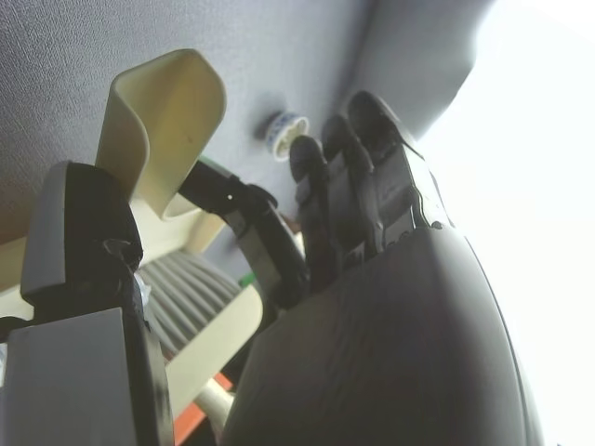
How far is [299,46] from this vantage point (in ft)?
0.716

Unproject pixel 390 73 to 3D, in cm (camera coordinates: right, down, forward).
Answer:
(6.8, -15.3, 28.6)

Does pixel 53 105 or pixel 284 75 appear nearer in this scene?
pixel 53 105

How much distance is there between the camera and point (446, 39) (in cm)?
23.7

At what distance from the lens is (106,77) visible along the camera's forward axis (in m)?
0.127

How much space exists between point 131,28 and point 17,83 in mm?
46

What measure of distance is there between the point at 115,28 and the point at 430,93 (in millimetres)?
241

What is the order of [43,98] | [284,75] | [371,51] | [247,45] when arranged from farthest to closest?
1. [371,51]
2. [284,75]
3. [247,45]
4. [43,98]

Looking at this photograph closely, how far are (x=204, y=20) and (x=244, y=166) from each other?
129 millimetres

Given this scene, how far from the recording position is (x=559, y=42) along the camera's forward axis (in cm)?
23.9

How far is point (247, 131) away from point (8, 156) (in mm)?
147

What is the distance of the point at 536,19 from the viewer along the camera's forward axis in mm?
237

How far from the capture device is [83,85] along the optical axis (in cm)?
12.1

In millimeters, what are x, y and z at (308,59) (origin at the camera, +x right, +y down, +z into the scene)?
(-8, -137, 237)

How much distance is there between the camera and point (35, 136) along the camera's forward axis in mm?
119

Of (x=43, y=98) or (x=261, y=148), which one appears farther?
(x=261, y=148)

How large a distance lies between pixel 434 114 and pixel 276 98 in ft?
0.481

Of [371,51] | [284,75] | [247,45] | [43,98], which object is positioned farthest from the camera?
[371,51]

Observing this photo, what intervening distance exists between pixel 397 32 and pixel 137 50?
0.217 meters

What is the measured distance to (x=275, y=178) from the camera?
13.23 inches

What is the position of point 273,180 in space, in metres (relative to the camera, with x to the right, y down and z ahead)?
(-0.049, -0.062, 0.335)

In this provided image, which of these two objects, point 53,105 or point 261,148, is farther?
point 261,148

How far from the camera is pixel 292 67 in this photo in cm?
22.7
